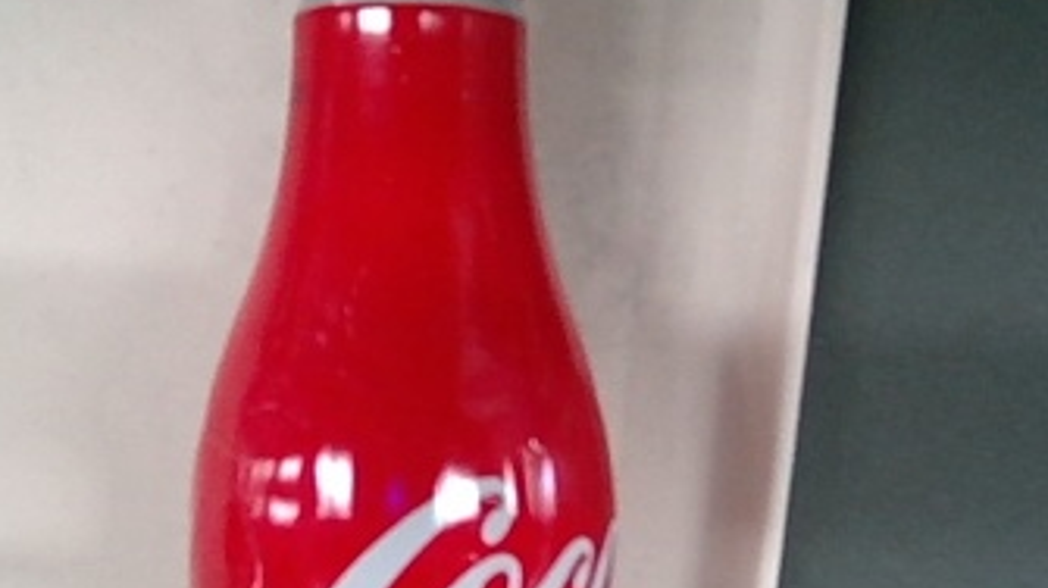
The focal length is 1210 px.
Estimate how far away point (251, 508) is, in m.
0.129
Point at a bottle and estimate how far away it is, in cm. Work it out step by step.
Pixel: (401, 523)
Opposite edges: (198, 453), (608, 453)
Size in pixels = 608 - 198 = 410 px
Actual size ≈ 4.6 cm
Distance = focal length * actual size / size in pixels = 1210 * 4.6 / 410 = 13.6 cm
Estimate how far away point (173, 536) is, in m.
0.195
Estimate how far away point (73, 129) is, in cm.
18.8
